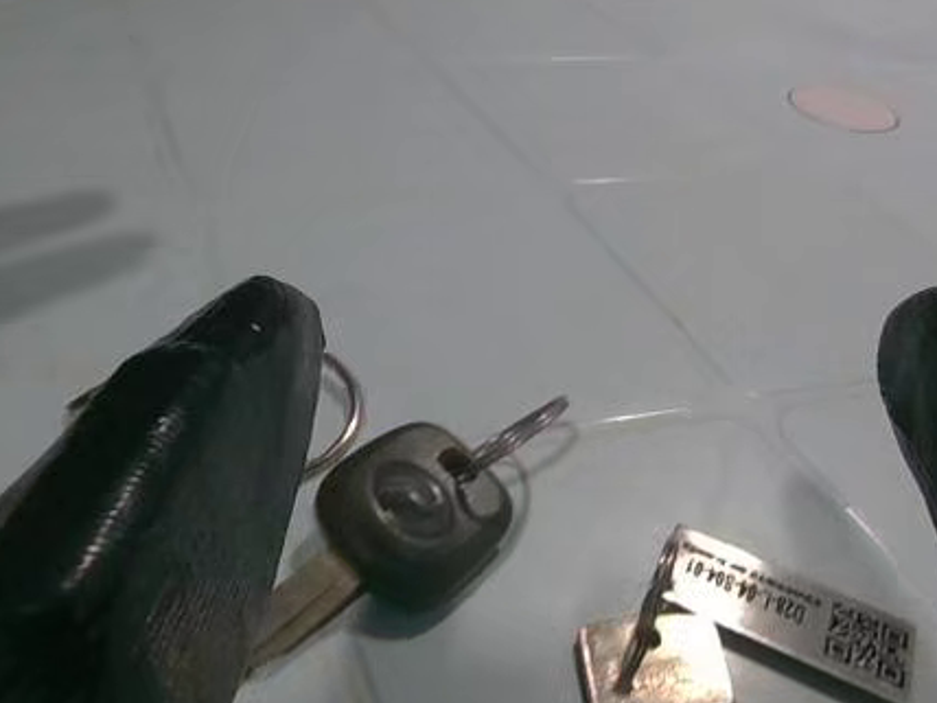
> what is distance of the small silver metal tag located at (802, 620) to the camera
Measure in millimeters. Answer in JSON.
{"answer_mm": 163}
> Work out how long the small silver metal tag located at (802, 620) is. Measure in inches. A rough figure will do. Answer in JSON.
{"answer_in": 2}
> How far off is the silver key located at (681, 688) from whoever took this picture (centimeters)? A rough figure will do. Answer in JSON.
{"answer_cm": 15}
